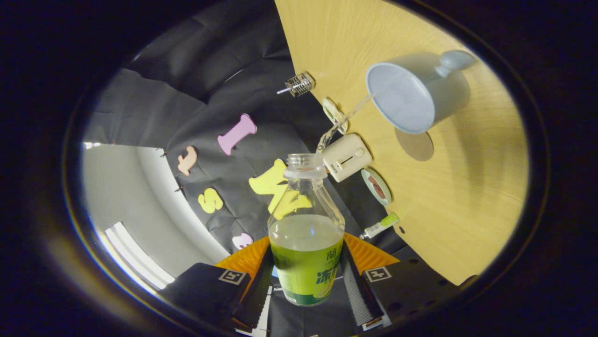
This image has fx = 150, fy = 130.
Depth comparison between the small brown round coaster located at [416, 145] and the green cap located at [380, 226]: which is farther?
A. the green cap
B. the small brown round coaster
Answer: A.
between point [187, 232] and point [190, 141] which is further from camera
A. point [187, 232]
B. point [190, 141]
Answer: A.
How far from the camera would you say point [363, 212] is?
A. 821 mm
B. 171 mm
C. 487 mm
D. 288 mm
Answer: A.
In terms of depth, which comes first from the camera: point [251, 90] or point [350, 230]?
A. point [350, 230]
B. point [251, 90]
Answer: B.
